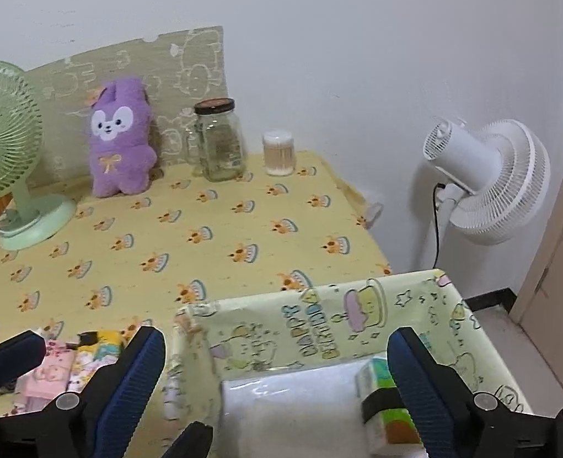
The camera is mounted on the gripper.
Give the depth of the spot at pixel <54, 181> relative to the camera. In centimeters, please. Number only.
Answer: 65.5
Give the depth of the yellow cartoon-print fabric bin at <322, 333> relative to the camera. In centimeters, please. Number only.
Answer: 24.2
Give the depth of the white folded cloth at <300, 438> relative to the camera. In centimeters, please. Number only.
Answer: 20.8
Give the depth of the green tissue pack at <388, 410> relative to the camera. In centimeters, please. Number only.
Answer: 19.8
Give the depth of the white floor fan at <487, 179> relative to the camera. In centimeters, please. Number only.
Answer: 60.1
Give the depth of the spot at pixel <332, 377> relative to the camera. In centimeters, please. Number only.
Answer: 25.6
